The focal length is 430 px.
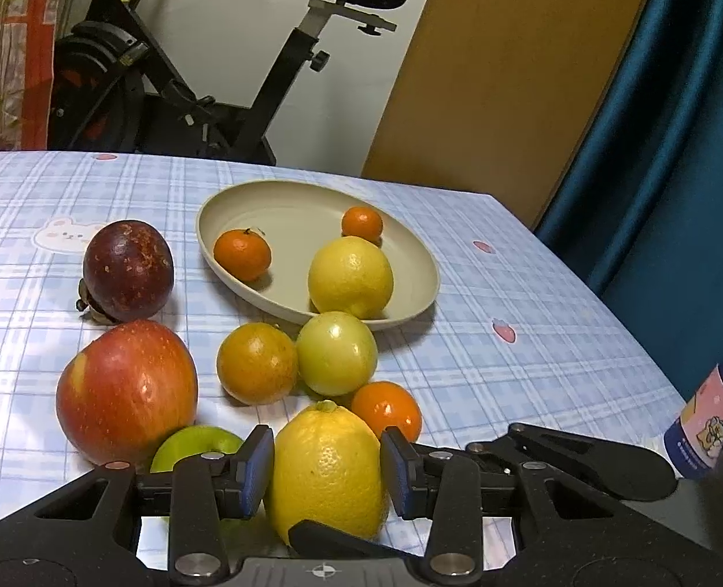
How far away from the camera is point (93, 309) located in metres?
0.224

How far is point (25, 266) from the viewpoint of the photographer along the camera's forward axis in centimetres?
24.5

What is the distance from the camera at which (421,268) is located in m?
0.373

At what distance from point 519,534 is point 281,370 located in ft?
0.512

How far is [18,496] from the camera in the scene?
13.7cm

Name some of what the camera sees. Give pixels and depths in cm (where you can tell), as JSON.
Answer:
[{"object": "plate", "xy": [240, 285], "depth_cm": 26.6}, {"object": "small bottle", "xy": [708, 424]}]

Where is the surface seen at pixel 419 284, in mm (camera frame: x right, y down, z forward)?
(48, -7, 358)

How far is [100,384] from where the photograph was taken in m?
0.147

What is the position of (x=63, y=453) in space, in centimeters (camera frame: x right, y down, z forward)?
(-14.3, 7.5, 16.4)

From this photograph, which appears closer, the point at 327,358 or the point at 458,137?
the point at 327,358

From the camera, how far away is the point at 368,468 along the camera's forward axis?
0.136 m

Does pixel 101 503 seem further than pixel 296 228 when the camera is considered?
No

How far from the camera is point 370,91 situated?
4.070ft

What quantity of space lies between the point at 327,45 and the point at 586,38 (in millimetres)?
837

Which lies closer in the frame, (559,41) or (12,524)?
(12,524)

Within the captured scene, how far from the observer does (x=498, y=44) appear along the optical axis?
1.884ft

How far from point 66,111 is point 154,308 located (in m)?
1.164

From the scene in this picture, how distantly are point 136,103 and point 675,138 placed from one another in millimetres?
1207
